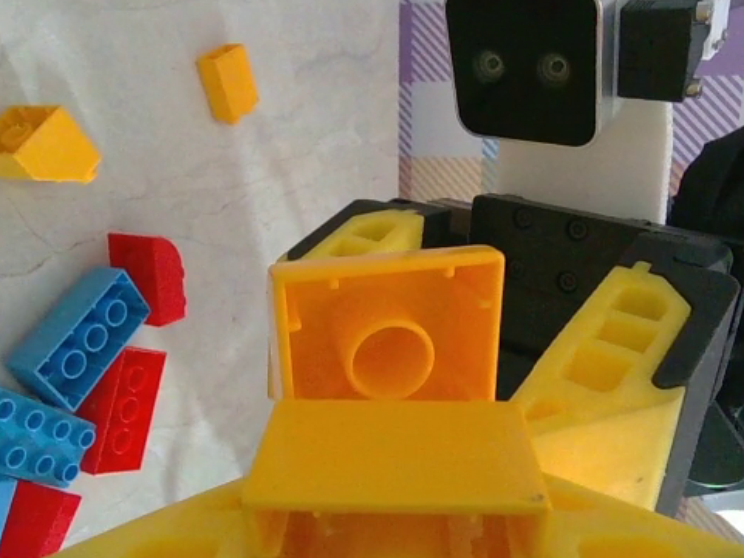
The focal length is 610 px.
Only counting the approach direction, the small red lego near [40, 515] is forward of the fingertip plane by 12.2 centimetres.
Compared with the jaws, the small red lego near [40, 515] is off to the left.
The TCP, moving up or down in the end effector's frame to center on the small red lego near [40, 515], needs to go 13.8 centimetres down.
